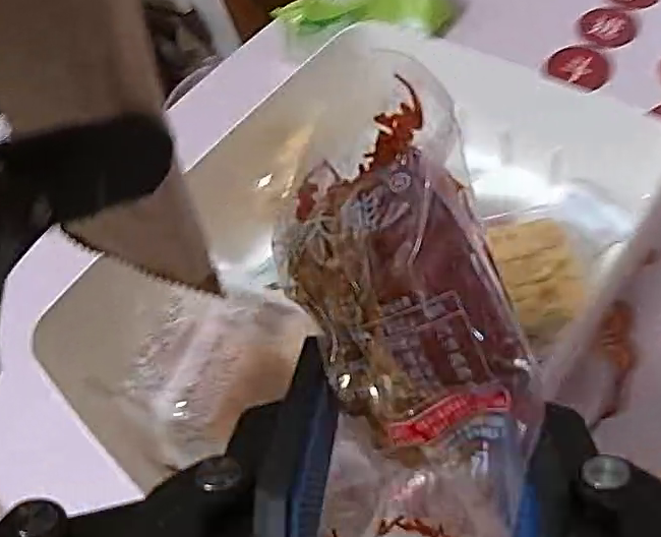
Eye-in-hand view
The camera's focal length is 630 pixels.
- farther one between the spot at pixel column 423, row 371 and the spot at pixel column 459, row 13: the spot at pixel column 459, row 13
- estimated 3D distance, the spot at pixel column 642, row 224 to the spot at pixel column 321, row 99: 237 millimeters
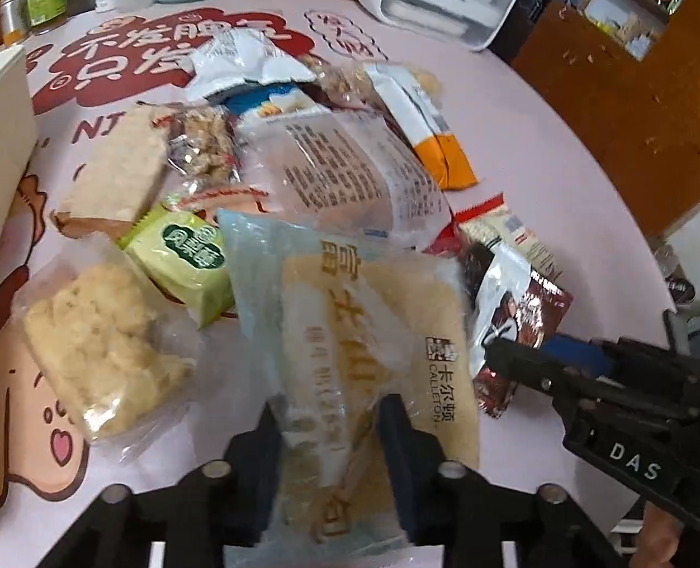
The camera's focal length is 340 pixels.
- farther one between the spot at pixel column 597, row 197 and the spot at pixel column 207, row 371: the spot at pixel column 597, row 197
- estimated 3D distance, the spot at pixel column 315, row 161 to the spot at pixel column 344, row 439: 130 millimeters
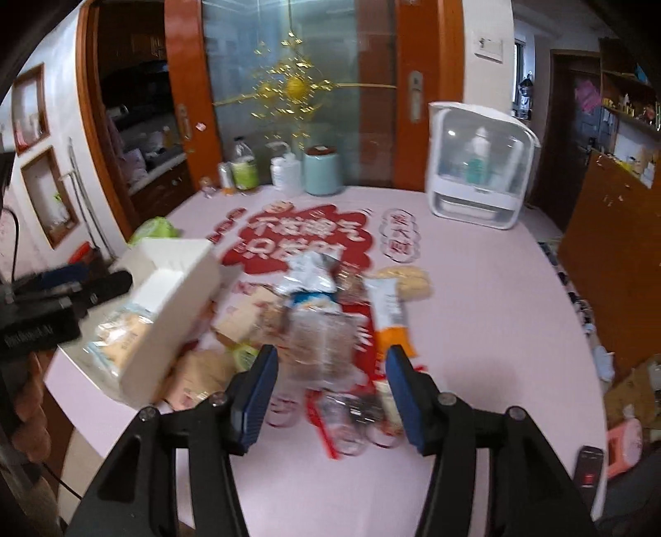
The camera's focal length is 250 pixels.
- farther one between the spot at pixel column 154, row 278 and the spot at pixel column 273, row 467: the spot at pixel column 154, row 278
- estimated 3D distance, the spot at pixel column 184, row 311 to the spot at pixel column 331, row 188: 518 millimeters
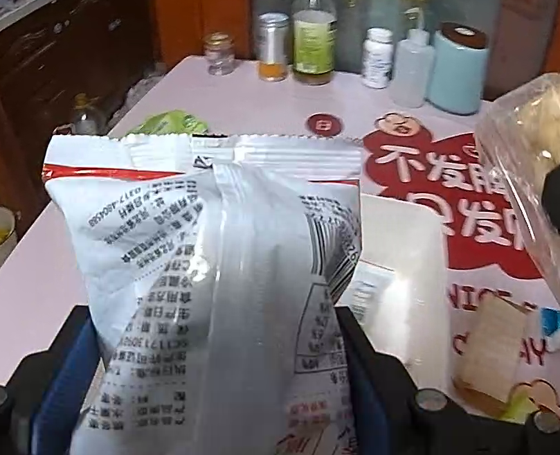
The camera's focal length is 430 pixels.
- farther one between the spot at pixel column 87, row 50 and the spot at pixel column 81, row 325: the spot at pixel column 87, row 50
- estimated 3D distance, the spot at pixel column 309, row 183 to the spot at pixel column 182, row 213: 38 millimeters
